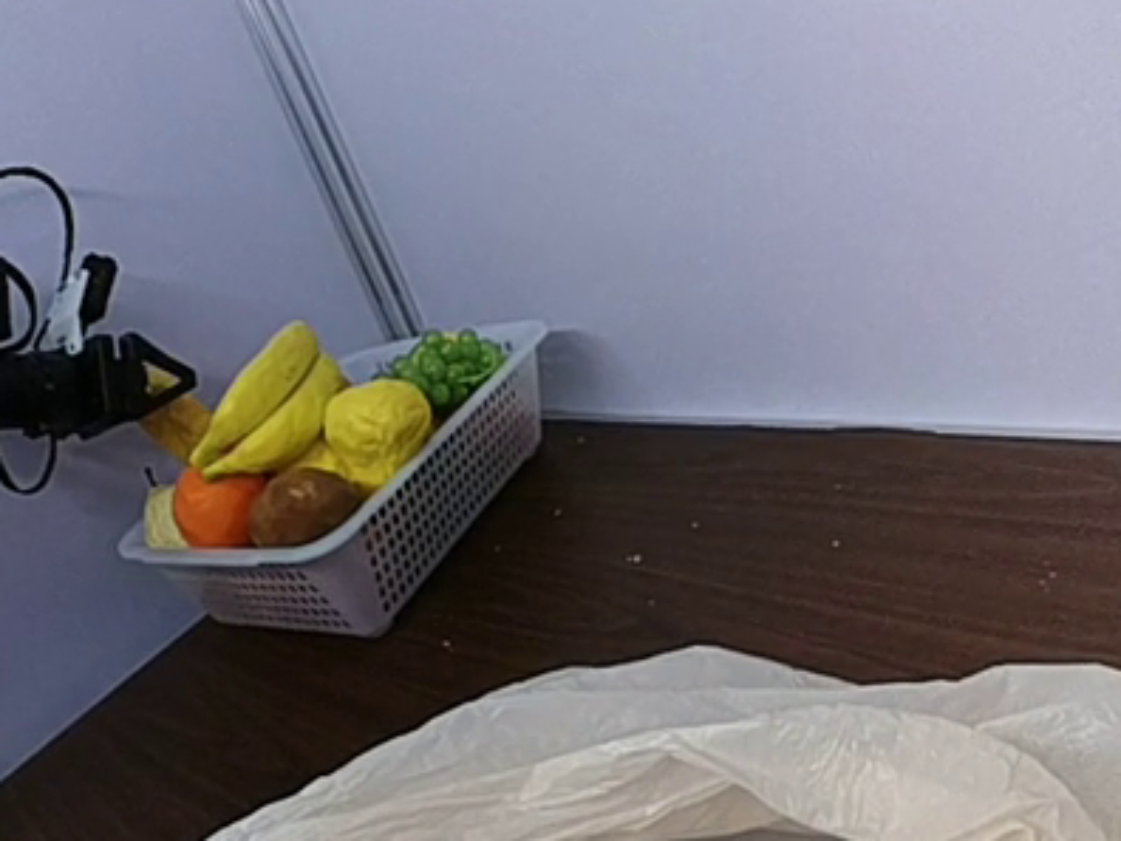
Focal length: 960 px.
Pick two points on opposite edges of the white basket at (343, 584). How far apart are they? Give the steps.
True size ≈ 32.3 cm
Edges: (204, 608), (539, 419)
Size in the image = sqrt((539 - 204)^2 + (608 - 419)^2) = 385 px
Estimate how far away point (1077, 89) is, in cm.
46.5
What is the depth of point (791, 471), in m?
0.66
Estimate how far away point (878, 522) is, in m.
0.57
